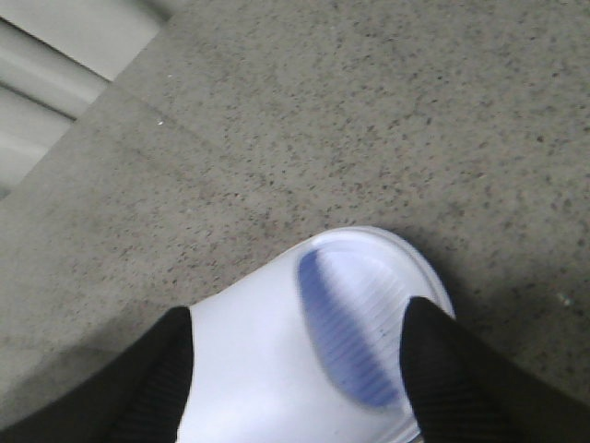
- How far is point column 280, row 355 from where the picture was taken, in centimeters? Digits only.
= 18.0
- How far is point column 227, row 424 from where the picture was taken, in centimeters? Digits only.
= 17.7
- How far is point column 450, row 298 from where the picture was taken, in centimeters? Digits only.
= 19.0
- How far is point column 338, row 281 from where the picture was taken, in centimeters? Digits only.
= 20.5
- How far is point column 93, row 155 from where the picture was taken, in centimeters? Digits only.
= 49.5
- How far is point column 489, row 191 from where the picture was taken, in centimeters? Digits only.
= 19.7
